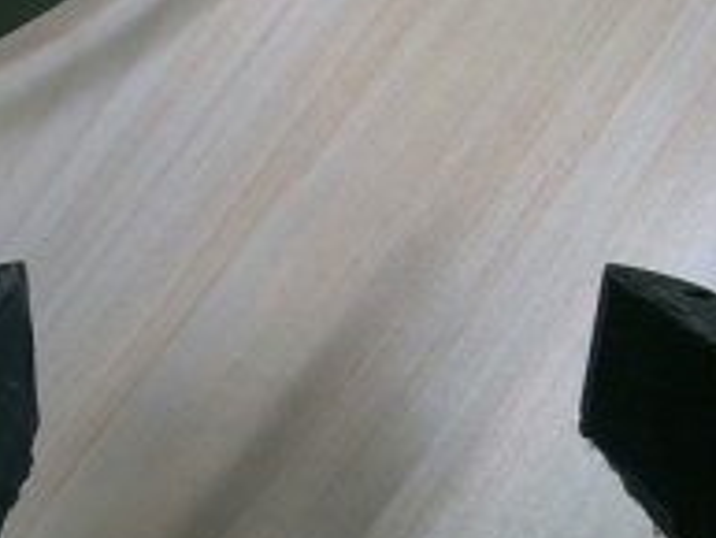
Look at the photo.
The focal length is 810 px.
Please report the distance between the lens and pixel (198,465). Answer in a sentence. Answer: Pixel (198,465) is at a depth of 5.1 inches.
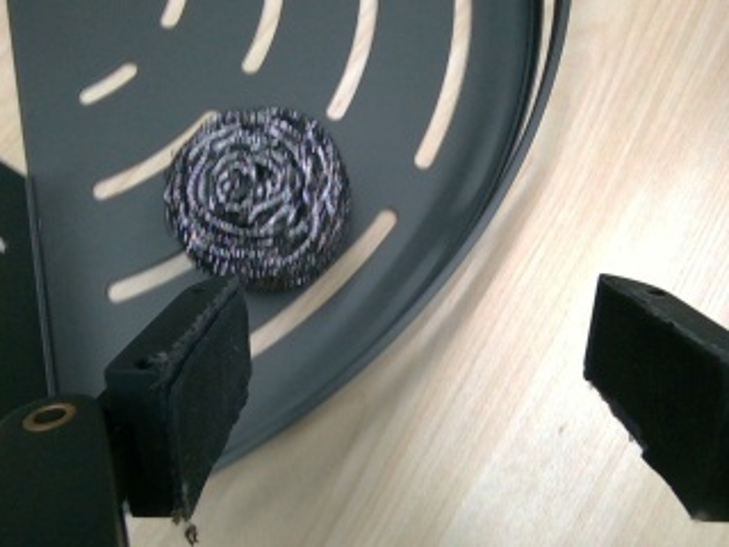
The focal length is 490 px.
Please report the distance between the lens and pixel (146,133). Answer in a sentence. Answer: Pixel (146,133) is at a depth of 7.7 inches.
